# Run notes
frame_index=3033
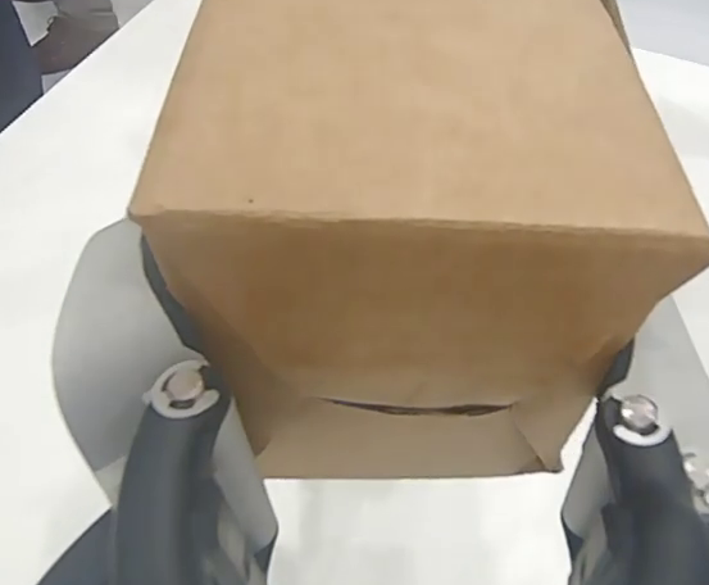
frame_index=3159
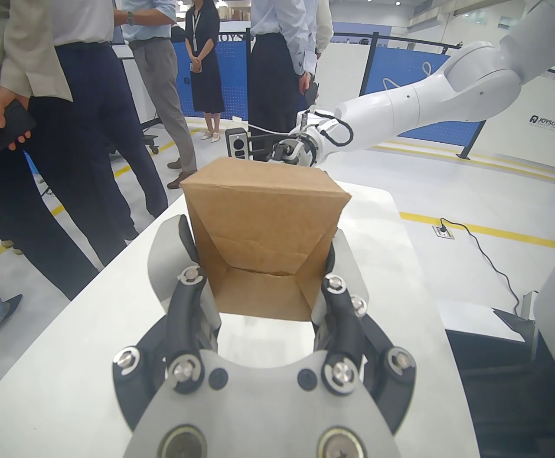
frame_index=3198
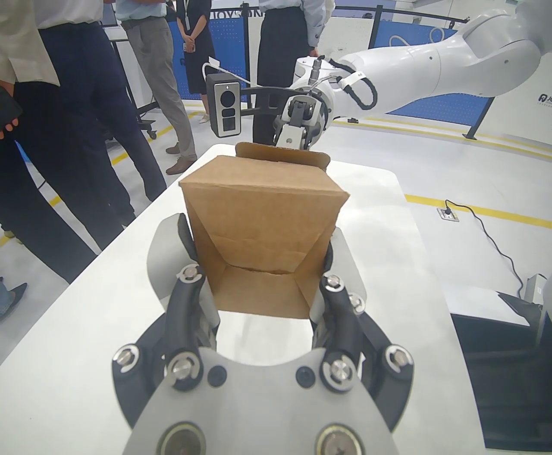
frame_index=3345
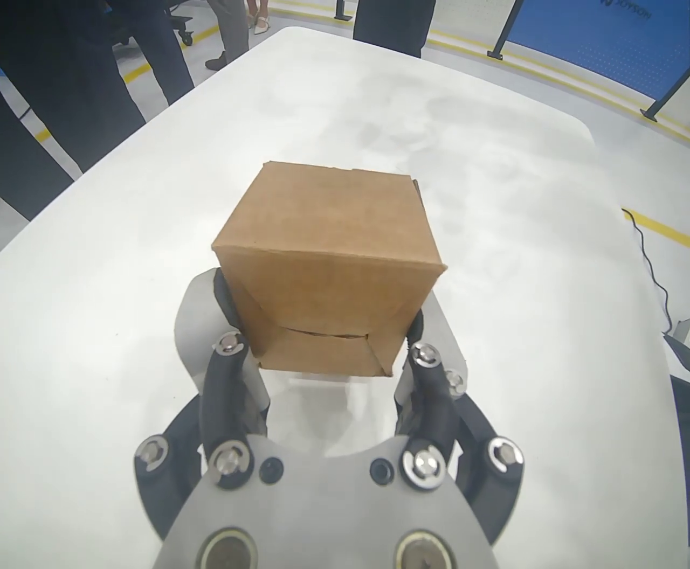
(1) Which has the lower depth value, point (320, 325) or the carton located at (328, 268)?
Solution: The carton located at (328, 268).
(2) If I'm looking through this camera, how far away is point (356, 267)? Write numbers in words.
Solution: Nine centimetres.
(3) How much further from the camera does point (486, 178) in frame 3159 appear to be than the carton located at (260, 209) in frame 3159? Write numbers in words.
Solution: Two hundred two centimetres.
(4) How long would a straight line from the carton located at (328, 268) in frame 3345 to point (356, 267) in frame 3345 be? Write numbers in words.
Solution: One centimetre.
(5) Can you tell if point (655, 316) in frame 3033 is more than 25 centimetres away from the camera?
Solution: No.
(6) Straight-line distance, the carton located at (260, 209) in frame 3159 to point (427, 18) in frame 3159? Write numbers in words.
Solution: Five hundred fifty-six centimetres.
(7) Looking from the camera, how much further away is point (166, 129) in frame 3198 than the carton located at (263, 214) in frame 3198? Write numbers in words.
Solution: Two hundred forty-four centimetres.
